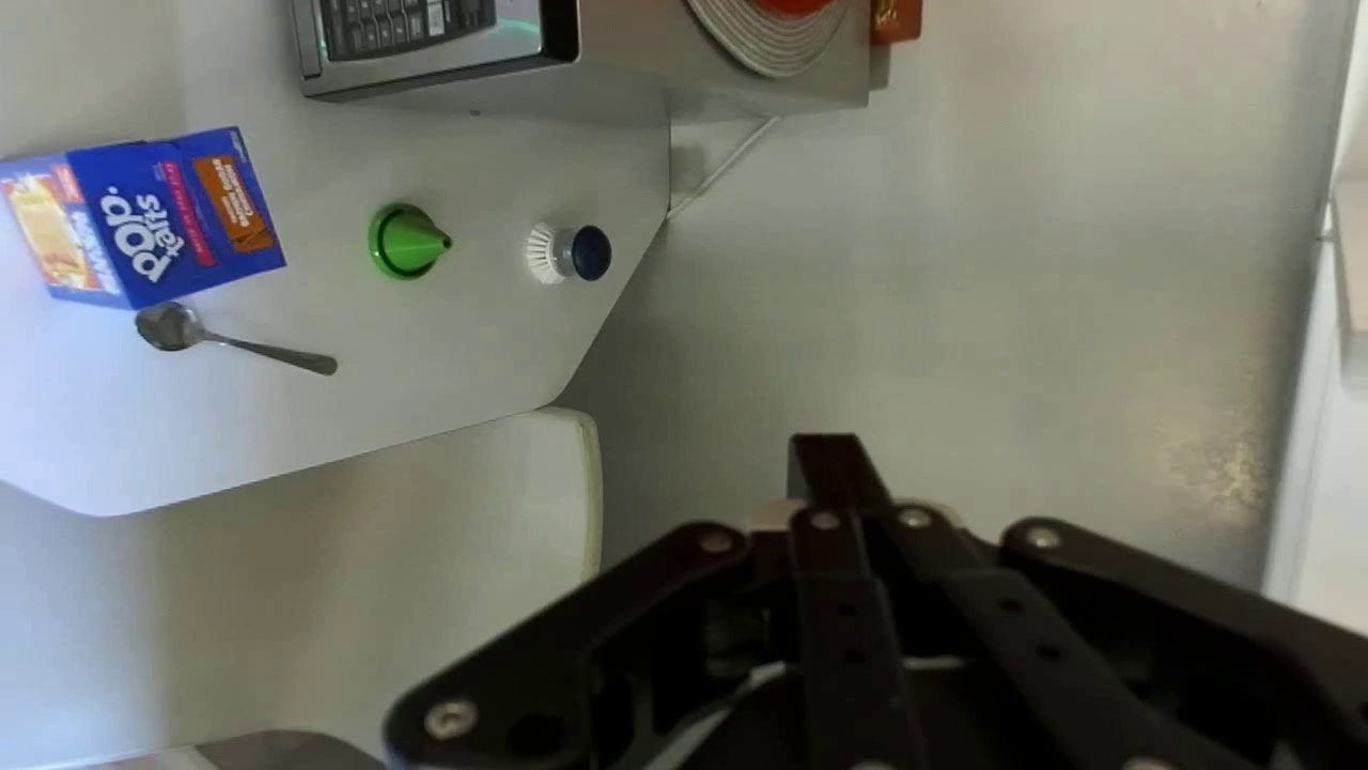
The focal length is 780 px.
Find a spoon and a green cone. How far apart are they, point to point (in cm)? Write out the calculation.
Spoon: at (234, 339), depth ≈ 63.3 cm
Green cone: at (410, 241), depth ≈ 71.0 cm
Difference in the image plane ≈ 14.8 cm
Depth difference = 71.0 − 63.3 = 7.7 cm
Distance = √(difference in the image plane² + depth difference²) = √(14.8² + 7.7²) = 16.7 cm
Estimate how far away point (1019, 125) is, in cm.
79.5
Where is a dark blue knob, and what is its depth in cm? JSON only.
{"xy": [593, 255], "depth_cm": 85.2}
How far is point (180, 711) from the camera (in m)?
0.86
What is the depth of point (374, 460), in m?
0.94
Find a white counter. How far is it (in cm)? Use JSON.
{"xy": [426, 364], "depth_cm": 78.4}
